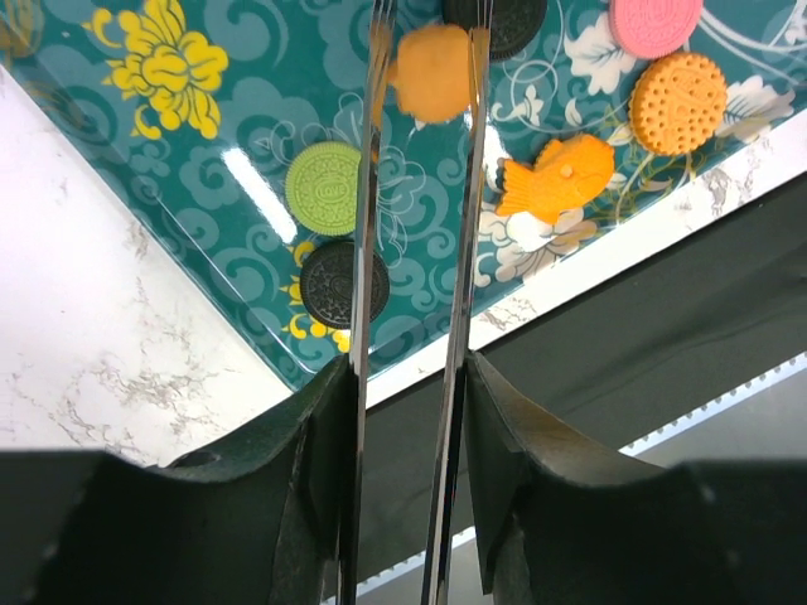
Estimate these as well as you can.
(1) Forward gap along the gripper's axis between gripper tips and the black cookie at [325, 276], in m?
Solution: 0.088 m
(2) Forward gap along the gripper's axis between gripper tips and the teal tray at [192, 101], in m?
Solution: 0.131 m
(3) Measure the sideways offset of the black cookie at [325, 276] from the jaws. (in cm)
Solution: Left: 4.0 cm
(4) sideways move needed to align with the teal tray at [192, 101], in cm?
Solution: Left: 9.7 cm
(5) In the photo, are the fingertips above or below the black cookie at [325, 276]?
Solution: Below
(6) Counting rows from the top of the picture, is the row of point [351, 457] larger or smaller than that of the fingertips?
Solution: Larger
